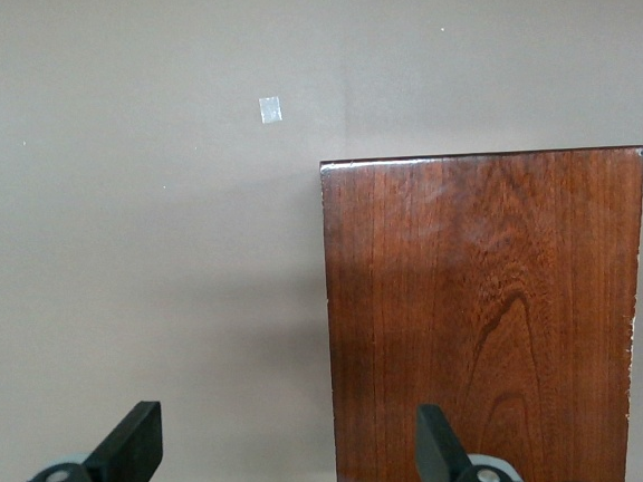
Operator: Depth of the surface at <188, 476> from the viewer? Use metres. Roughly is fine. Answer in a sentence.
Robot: The camera is separated from the surface at <188, 476> by 0.60 metres.
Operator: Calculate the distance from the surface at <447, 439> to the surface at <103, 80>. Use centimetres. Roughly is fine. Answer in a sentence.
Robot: The surface at <447, 439> and the surface at <103, 80> are 57 centimetres apart.
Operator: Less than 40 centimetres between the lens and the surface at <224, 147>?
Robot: no
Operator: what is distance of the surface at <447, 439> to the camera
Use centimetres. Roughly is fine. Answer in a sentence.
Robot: The depth of the surface at <447, 439> is 12 centimetres.
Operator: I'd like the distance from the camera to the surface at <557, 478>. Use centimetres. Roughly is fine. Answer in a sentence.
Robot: The surface at <557, 478> sits 38 centimetres from the camera.
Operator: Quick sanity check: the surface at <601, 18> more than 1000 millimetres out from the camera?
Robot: no
